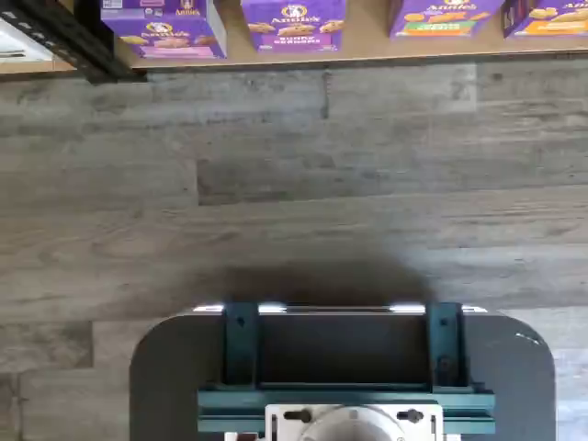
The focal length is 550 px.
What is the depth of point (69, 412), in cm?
99.8
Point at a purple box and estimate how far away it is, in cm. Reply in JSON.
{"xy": [160, 28], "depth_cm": 75.3}
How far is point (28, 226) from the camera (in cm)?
100.2
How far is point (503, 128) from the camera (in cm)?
98.1
